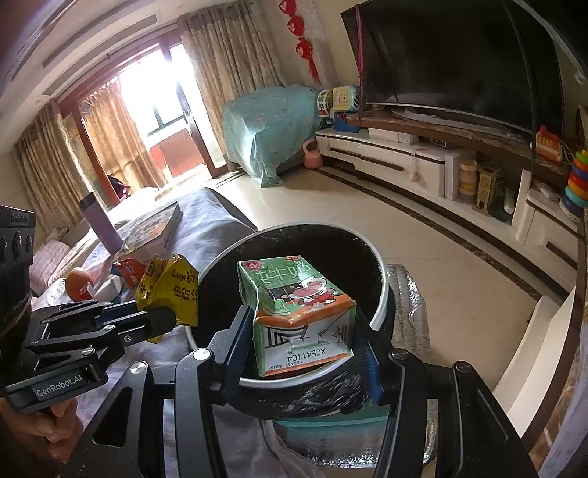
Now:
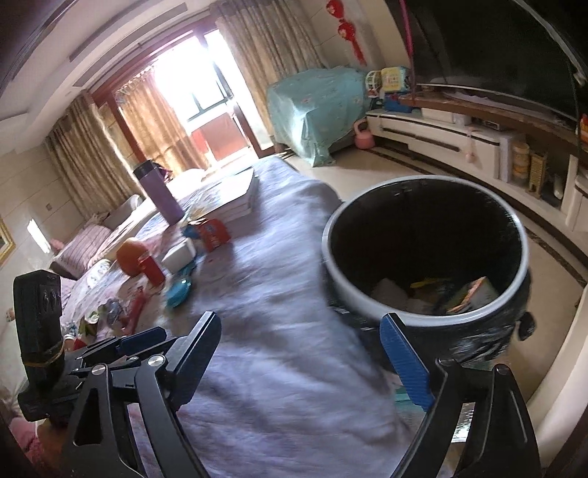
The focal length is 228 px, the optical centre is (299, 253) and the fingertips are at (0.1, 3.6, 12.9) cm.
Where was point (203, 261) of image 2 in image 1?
[125, 297]
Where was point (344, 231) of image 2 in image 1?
[218, 279]
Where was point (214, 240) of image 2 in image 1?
[134, 279]
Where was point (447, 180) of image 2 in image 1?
[328, 225]
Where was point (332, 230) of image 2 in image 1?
[202, 282]
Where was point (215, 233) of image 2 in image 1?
[134, 273]
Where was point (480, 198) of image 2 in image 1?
[357, 243]
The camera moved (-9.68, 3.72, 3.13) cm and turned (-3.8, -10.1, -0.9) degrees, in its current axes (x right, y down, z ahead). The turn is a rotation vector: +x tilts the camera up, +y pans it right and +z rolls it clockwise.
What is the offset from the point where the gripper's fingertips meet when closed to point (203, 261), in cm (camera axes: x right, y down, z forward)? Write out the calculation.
Match in image 1: (125, 297)
Lens distortion: too large to triangulate
Estimated depth: about 32.7 cm
Right of the camera: about -14.8 cm
Down from the camera: about 1.3 cm
From the fingertips = (right, down, depth) - fingertips = (-14.8, 1.3, 32.7) - (0.1, 3.6, 12.9) = (-14.9, -2.3, 19.8) cm
Between the fingers? no
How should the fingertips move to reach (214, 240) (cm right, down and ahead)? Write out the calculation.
Match in image 1: (134, 279)
Lens distortion: too large to triangulate
Estimated depth: about 33.7 cm
Right of the camera: about -13.2 cm
Down from the camera: about -2.0 cm
From the fingertips = (right, down, depth) - fingertips = (-13.2, -2.0, 33.7) - (0.1, 3.6, 12.9) = (-13.3, -5.6, 20.8) cm
Between the fingers? no
